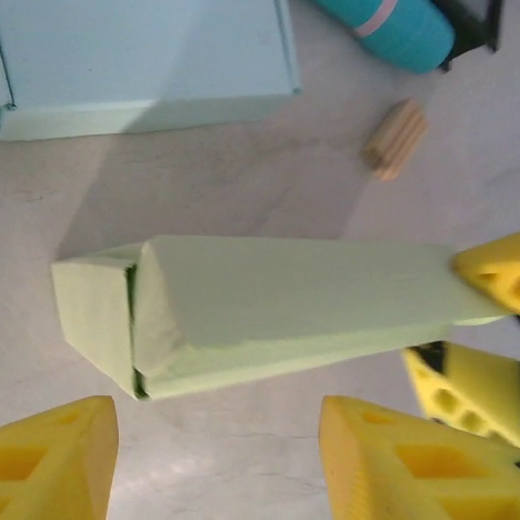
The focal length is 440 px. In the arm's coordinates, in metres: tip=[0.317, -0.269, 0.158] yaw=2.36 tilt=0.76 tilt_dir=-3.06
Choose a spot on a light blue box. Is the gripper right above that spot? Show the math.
Light blue box: pixel (77, 61)
Spot straight below the gripper: (156, 392)
Error right in the image ~ -0.009 m
Error up in the image ~ 0.122 m
Image right, in the arm's axes = (cos(yaw), sin(yaw)) = (cos(2.36), sin(2.36)) = (-0.710, 0.704)
Image up, in the arm's axes = (-sin(yaw), cos(yaw)) = (-0.704, -0.710)
Move = error right * image right + error up * image up = -0.009 * (-0.710, 0.704) + 0.122 * (-0.704, -0.710) = (-0.079, -0.093) m
Goal = tip + move = (0.317, -0.269) + (-0.079, -0.093) = (0.238, -0.362) m
Distance to move = sqrt((-0.079)**2 + (-0.093)**2) = 0.122 m
Lined up (within 0.02 m)? 0.122 >= 0.02, so no
